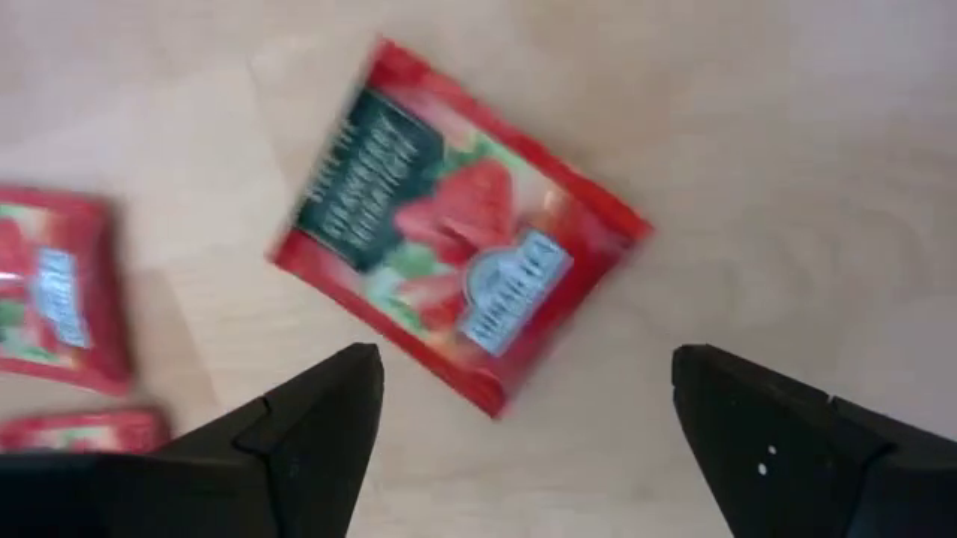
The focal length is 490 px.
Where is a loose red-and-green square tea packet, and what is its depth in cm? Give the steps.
Position in the image: (459, 280)
Endpoints: (327, 145), (569, 315)
Size in pixels = √((569 − 327)² + (315 − 145)²) = 296 px
True size ≈ 7.5 cm
Distance = focal length × true size ÷ size in pixels = 490 × 7.5 ÷ 296 = 12.4 cm
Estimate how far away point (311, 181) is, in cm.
12.9
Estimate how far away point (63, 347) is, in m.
0.160
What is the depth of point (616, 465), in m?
0.133
